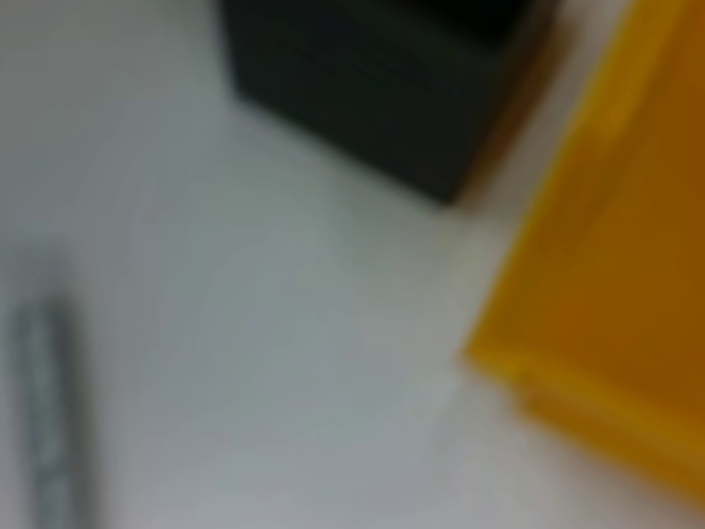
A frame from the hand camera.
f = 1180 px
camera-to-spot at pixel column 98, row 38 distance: 34 cm.
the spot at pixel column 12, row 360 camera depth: 32 cm.
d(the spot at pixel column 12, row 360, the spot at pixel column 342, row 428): 9 cm.
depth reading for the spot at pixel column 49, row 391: 31 cm.
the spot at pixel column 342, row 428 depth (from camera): 32 cm.
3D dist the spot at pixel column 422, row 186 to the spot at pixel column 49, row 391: 11 cm.
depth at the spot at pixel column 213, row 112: 34 cm.
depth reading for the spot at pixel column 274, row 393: 32 cm.
